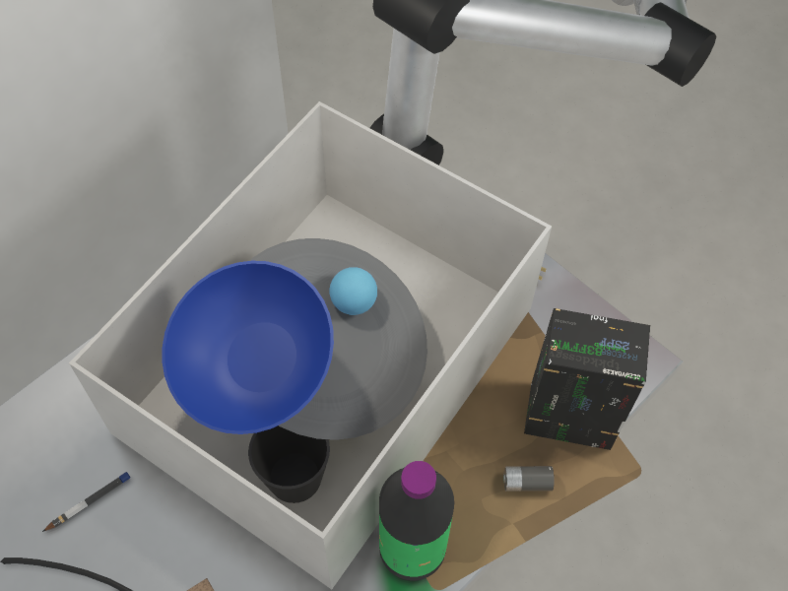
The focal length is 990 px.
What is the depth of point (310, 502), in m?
1.049
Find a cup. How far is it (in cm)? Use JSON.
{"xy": [289, 463], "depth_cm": 106.7}
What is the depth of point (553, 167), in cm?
226.6
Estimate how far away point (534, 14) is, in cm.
103.1
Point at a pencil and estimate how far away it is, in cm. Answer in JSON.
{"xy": [88, 500], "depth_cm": 104.2}
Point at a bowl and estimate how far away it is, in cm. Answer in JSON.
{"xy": [247, 347], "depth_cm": 99.8}
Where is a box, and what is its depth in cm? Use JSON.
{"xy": [587, 378], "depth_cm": 95.7}
